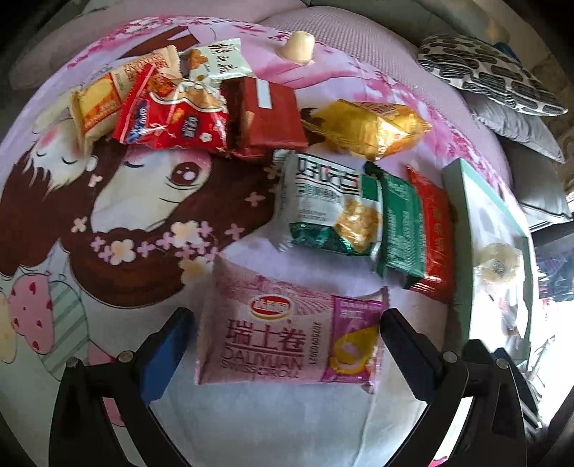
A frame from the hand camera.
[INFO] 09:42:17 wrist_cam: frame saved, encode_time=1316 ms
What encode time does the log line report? The log line reports an encode time of 1316 ms.
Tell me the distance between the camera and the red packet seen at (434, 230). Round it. 16 cm
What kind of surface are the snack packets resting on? They are resting on a surface with a colourful cartoon print that includes flowers.
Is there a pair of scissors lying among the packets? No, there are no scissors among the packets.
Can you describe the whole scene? A number of shiny wrapped snacks in pink, red, gold, green and brown are spread over a colourful cartoon-print surface. Black gripper fingers reach in from the bottom edge, and a white tray with a green rim sits at the right. Behind them are a pinkish padded seat and some patterned and grey cushions.
